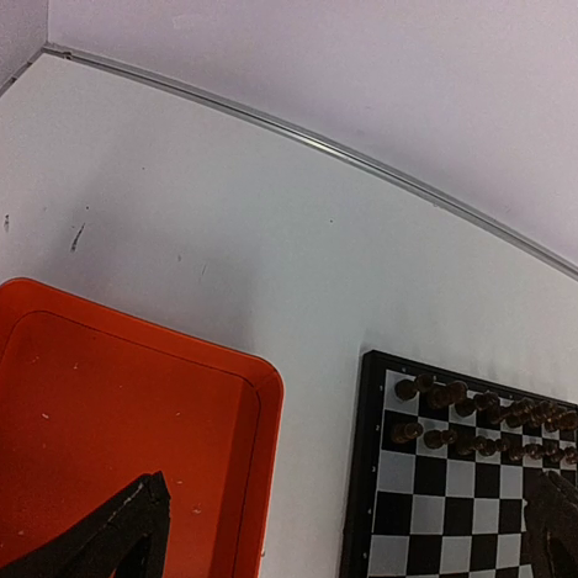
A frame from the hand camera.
The orange tray located at (90, 397) stays where it is. Does the board located at (435, 516) need to be moved left or right to reach it?

left

To put the board located at (435, 516) at the orange tray located at (90, 397), which way in the frame must it move? Answer with up or down.

up

